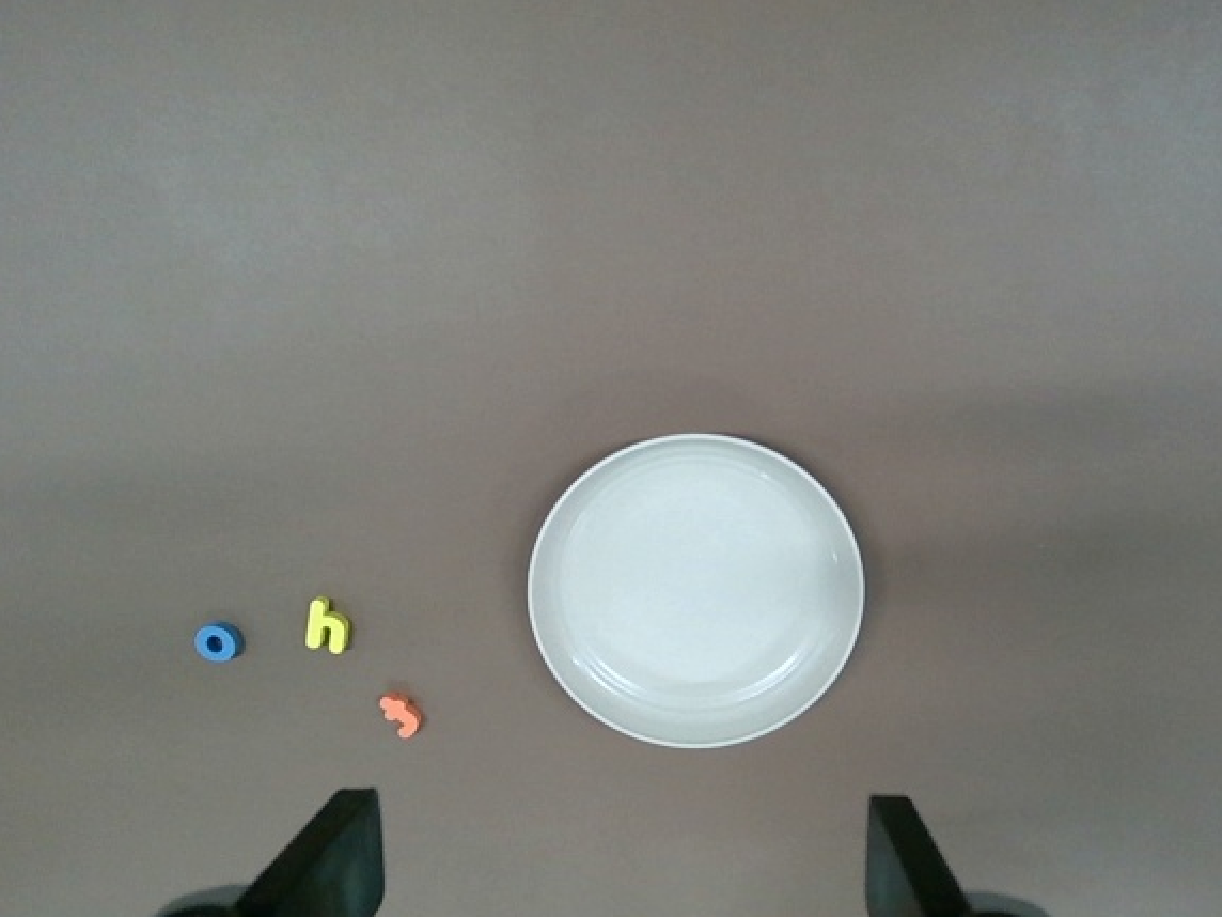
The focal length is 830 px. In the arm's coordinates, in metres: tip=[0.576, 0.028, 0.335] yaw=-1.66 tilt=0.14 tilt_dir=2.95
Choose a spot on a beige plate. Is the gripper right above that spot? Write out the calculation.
Beige plate: pixel (567, 638)
Spot straight below the gripper: (670, 472)
Error right in the picture: about -0.065 m
Error up in the picture: about -0.102 m
Picture right, in the arm's axes = (cos(yaw), sin(yaw)) = (cos(-1.66), sin(-1.66)) = (-0.089, -0.996)
Picture up, in the arm's axes = (-sin(yaw), cos(yaw)) = (0.996, -0.089)
Move = error right * picture right + error up * picture up = -0.065 * (-0.089, -0.996) + (-0.102) * (0.996, -0.089) = (-0.096, 0.074) m
Target = tip + move = (0.576, 0.028) + (-0.096, 0.074) = (0.480, 0.102) m
Distance to move = sqrt((-0.096)^2 + 0.074^2) = 0.121 m
Lined up (within 0.02 m)? 0.121 >= 0.02, so no
